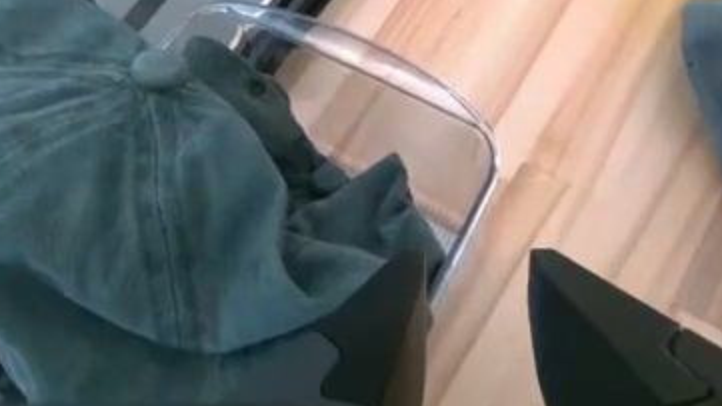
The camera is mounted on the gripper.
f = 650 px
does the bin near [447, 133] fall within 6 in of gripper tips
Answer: no
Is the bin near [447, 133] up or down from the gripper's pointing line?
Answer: down
